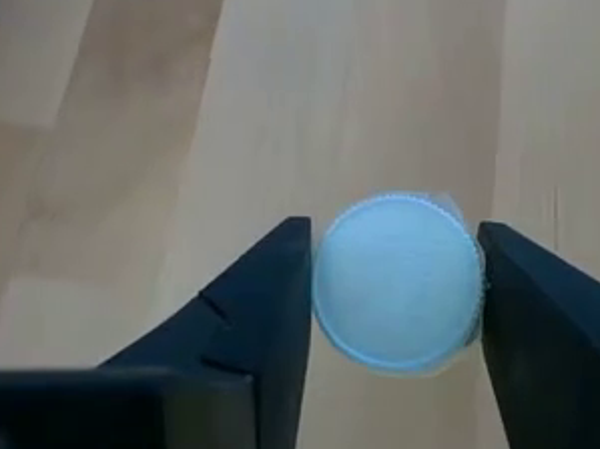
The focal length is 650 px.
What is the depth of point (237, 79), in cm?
21.0
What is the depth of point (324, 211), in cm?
19.1
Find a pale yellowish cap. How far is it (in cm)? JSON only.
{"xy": [394, 279], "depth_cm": 9.9}
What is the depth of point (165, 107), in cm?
20.9
